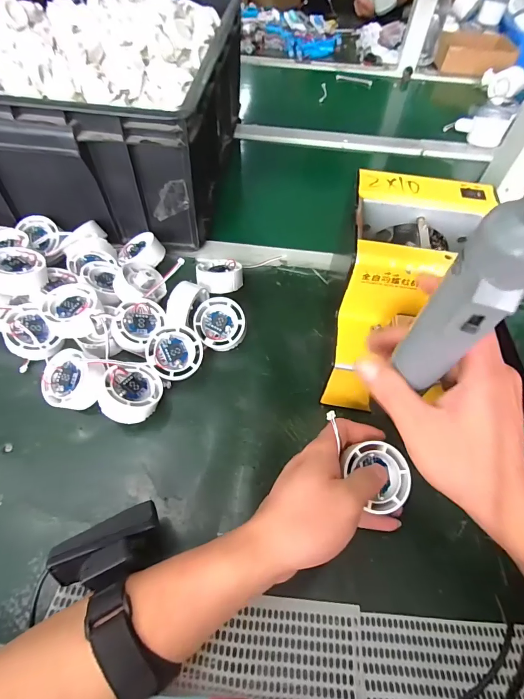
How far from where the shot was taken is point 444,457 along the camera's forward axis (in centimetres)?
21.2

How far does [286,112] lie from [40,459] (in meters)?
0.936

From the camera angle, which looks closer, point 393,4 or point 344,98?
point 344,98

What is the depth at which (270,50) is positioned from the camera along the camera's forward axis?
909mm

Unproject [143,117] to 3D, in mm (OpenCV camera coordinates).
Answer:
(-114, -223, 345)

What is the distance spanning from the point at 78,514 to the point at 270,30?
119.0 centimetres

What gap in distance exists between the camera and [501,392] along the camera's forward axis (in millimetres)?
201

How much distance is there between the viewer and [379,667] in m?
0.249

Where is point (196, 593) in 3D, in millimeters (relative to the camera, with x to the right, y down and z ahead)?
(-39, 144, 213)

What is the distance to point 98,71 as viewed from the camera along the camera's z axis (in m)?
0.467

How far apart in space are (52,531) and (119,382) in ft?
0.419

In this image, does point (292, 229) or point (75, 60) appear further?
point (292, 229)

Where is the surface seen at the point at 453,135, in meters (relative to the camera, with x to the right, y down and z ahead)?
(0.372, -0.415, 0.700)

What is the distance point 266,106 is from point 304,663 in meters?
1.030

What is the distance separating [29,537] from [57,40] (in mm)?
611

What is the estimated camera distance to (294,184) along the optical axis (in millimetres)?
1199

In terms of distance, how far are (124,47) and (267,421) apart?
0.512 meters

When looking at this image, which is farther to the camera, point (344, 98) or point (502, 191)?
point (344, 98)

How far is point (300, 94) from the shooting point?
0.881 m

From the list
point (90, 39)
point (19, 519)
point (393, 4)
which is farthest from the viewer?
point (393, 4)

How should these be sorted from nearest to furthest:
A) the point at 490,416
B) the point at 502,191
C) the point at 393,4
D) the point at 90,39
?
1. the point at 490,416
2. the point at 502,191
3. the point at 90,39
4. the point at 393,4

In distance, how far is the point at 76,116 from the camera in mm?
353

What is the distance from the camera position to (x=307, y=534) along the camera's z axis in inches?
8.97
